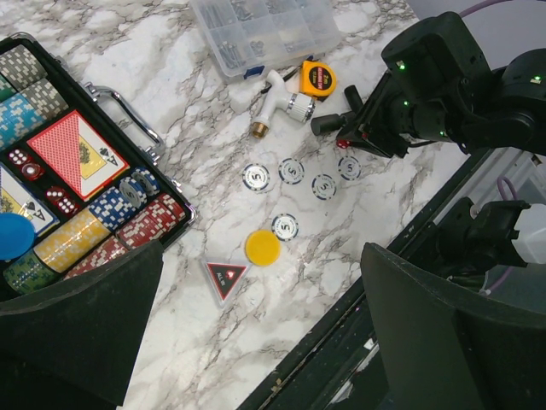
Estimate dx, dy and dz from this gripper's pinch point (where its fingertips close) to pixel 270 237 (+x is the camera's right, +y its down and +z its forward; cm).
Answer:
(-0.1, 2.2, 32.5)

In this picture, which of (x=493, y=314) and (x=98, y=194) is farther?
(x=98, y=194)

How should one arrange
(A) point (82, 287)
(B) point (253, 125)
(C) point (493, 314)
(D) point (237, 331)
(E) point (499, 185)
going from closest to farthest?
(C) point (493, 314) → (A) point (82, 287) → (D) point (237, 331) → (B) point (253, 125) → (E) point (499, 185)

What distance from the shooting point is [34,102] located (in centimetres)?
36.6

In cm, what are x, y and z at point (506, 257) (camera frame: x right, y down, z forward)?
(30.9, 6.5, 44.2)

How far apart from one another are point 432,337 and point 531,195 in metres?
0.74

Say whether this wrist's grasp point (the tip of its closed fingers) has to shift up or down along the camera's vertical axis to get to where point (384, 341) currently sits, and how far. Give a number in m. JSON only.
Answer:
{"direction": "down", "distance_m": 0.029}

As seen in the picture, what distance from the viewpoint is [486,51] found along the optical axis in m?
0.61

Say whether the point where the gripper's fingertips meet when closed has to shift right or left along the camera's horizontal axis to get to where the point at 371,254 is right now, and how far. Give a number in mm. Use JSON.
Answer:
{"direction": "right", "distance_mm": 45}

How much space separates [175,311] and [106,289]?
345 mm

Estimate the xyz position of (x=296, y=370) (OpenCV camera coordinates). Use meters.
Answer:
(0.029, 0.224, 0.463)

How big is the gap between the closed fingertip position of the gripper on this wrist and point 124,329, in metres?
0.06

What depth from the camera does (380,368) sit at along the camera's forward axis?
1.628 feet

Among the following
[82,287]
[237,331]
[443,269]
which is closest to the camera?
[82,287]

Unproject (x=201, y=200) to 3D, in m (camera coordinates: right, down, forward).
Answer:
(-0.100, -0.012, 0.455)

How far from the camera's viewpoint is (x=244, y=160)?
48.3cm

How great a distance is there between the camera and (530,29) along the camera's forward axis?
0.55m

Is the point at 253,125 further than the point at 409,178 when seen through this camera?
No

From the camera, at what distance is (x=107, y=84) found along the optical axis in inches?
17.28

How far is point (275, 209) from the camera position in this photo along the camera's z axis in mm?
486

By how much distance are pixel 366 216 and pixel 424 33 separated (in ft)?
0.94

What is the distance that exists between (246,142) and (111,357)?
40.9 centimetres

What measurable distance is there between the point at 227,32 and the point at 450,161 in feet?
1.45

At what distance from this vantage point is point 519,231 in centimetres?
41.6

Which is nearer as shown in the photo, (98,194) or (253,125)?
(98,194)

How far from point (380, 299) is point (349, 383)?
42.2 cm

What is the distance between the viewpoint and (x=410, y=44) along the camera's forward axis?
0.31 m
